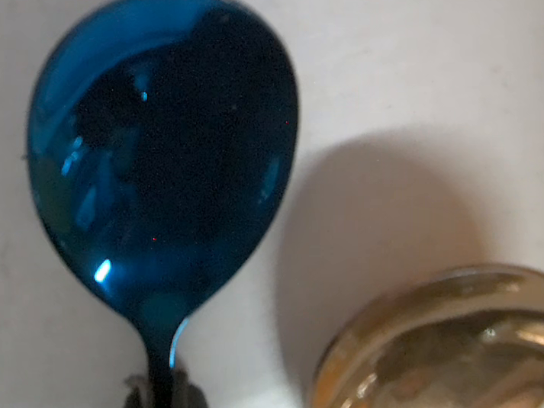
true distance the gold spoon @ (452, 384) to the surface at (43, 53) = 76 millimeters
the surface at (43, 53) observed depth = 73 millimeters
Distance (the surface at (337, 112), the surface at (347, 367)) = 36 millimeters
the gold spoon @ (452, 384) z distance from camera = 86 millimeters
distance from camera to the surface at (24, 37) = 72 millimeters
